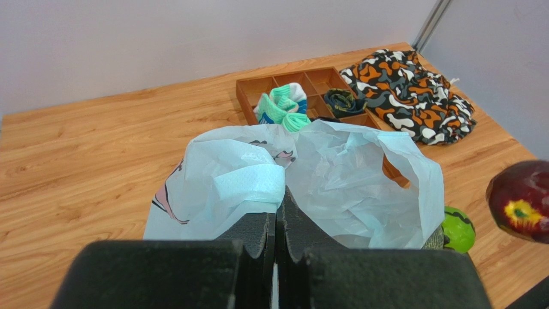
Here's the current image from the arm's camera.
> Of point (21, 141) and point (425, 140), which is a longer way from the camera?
Point (425, 140).
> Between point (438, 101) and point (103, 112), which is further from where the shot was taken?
Point (438, 101).
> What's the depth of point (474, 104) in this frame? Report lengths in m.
0.781 m.
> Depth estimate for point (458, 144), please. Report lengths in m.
0.678 m.
